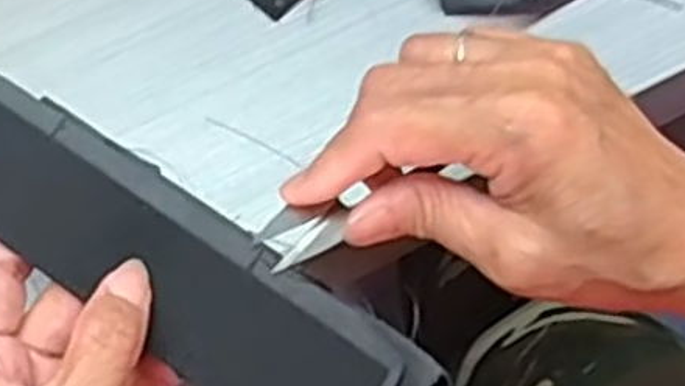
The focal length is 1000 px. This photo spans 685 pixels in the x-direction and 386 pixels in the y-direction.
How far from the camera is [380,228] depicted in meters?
0.310

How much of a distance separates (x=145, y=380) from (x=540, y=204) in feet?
0.453

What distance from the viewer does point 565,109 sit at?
11.43 inches

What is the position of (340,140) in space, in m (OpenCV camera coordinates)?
(-0.001, -0.016, 0.301)

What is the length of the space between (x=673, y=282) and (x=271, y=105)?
19.0cm

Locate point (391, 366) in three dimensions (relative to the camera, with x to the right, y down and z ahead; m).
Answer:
(0.014, 0.053, 0.317)

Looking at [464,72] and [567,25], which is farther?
[567,25]

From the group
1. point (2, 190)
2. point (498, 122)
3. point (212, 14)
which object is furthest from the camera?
point (212, 14)

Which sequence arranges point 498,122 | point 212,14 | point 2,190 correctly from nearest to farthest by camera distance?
point 498,122 → point 2,190 → point 212,14

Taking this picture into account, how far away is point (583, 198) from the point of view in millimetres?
289

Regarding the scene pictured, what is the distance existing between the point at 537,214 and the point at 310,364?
8.2 centimetres

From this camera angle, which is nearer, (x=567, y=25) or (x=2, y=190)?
(x=2, y=190)

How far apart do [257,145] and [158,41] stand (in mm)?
69

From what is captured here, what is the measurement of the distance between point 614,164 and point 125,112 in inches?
8.61

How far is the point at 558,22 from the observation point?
46.1cm

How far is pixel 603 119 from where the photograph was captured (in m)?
0.300

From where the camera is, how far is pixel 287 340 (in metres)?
0.313

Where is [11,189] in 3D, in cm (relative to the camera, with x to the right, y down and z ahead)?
(-10.9, -0.1, 32.4)

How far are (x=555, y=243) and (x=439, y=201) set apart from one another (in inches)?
1.42

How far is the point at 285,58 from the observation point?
438 mm

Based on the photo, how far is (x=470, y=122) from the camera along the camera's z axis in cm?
28.7

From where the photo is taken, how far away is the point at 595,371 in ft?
1.723
